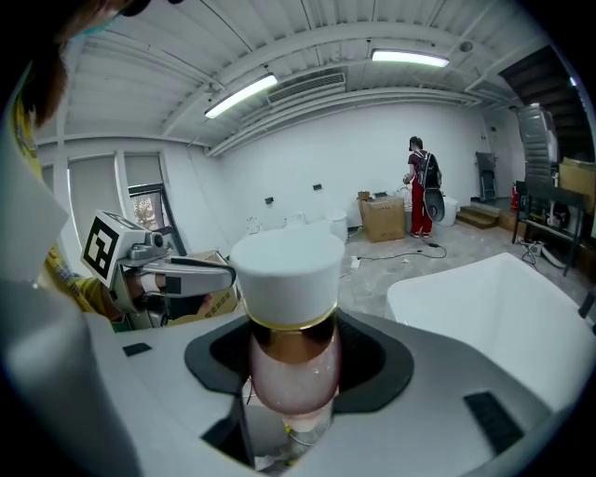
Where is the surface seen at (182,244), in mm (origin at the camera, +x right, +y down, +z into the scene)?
(-2160, 80, 2170)

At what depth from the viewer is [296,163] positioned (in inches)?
104.42

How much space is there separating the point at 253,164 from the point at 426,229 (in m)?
3.48

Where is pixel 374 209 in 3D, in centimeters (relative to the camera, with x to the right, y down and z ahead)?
(109.9, -45.4, 188.5)

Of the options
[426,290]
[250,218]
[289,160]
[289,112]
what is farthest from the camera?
[250,218]

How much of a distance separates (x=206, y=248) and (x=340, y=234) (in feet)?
8.38

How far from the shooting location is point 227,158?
292.7cm

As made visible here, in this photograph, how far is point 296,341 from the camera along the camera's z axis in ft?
0.21

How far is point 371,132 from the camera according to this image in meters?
2.12

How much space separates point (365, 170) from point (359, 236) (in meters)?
1.27

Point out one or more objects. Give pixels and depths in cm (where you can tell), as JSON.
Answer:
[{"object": "person", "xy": [421, 197], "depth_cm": 151.1}, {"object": "pink bottle", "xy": [287, 359]}]

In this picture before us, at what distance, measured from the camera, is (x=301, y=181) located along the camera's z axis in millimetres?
2754

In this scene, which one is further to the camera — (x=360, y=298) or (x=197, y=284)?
(x=360, y=298)

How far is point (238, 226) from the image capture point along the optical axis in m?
3.41

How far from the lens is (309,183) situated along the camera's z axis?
273.4 centimetres

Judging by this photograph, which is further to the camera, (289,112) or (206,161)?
(206,161)

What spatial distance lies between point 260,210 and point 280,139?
1618 mm

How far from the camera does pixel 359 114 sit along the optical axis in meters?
2.04
